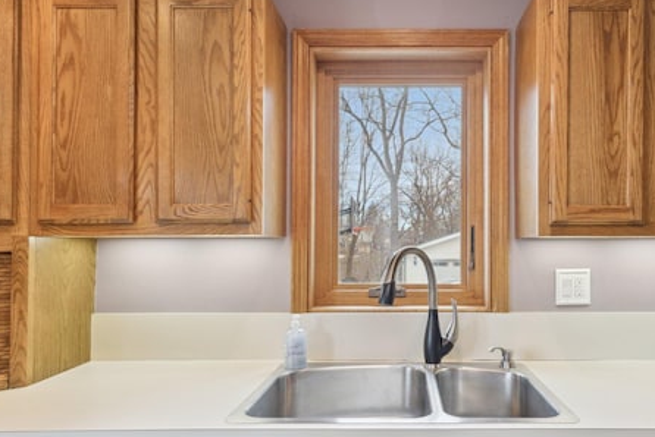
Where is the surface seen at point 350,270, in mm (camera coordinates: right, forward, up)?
(87, 1914, -191)

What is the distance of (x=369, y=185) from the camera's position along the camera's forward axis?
1.93 metres

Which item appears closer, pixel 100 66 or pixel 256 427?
pixel 256 427

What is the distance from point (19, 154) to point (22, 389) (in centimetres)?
65

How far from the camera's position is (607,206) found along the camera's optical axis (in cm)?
142

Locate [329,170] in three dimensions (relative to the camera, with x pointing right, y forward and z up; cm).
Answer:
(1, 191, 17)

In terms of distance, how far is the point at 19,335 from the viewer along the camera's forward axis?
61.6 inches

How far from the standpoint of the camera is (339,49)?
1848 millimetres

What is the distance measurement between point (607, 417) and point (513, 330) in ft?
1.95

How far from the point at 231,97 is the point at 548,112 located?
907mm

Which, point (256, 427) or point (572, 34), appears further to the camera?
point (572, 34)

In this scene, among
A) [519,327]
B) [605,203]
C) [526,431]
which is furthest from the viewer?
[519,327]

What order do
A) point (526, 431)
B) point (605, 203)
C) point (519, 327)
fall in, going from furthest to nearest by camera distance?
1. point (519, 327)
2. point (605, 203)
3. point (526, 431)

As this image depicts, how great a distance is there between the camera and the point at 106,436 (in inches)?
46.3

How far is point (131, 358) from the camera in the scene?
186cm

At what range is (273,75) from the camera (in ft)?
5.54

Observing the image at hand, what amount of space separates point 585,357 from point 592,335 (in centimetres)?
8

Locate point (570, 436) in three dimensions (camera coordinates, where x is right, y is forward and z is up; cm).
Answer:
(53, 108, -47)

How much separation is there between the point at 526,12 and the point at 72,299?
68.0 inches

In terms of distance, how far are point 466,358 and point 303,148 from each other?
906 millimetres

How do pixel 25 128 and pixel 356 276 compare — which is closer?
pixel 25 128

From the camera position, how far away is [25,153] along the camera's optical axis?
5.09ft

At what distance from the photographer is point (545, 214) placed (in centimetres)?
146
